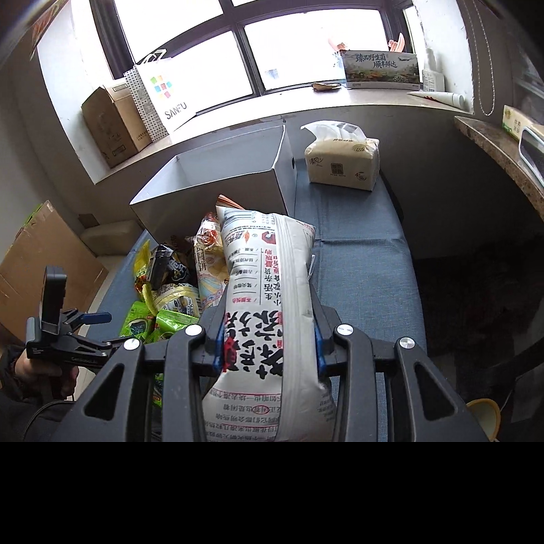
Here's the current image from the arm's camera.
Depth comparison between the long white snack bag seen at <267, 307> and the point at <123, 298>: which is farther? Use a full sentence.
Out of the long white snack bag seen at <267, 307> and the point at <123, 298>, the one further from the camera is the point at <123, 298>.
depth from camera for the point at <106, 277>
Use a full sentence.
The distance between the lens and the point at <106, 277> is 0.774m.
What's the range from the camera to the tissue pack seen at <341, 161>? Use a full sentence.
The camera depth at the tissue pack seen at <341, 161> is 0.362m.
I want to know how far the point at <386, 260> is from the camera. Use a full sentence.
The camera depth at the point at <386, 260> is 0.254m.
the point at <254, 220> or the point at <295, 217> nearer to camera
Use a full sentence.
From the camera's viewpoint, the closer of the point at <254, 220> and the point at <295, 217> is the point at <254, 220>.
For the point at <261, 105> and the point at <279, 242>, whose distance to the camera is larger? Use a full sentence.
From the camera's viewpoint, the farther of the point at <261, 105> and the point at <279, 242> is the point at <261, 105>.
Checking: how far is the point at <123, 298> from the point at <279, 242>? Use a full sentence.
As the crow flies, the point at <123, 298> to the point at <279, 242> is 0.392m.
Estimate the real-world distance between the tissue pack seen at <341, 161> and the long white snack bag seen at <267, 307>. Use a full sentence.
The straight-line distance between the tissue pack seen at <341, 161> and the long white snack bag seen at <267, 307> is 0.339m.
